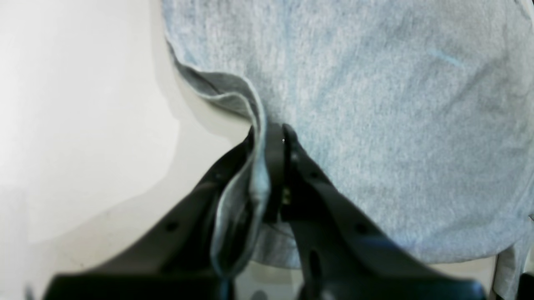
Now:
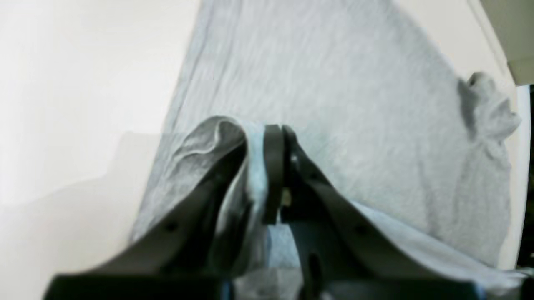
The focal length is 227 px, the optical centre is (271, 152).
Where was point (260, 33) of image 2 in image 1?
out of view
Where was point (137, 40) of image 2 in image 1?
out of view
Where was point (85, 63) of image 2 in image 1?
out of view
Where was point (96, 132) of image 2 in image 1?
out of view
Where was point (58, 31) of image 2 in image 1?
out of view
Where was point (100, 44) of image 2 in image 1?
out of view
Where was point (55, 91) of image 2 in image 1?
out of view
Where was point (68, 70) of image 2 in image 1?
out of view
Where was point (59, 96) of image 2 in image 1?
out of view
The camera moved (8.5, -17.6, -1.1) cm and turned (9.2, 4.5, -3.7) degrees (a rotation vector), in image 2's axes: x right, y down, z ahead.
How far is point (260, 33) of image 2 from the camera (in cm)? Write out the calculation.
In image 1: out of view, so can't triangulate
Estimated depth ≈ 19.3 cm
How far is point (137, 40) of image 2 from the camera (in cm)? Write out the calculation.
In image 1: out of view, so can't triangulate
Estimated depth ≈ 15.1 cm
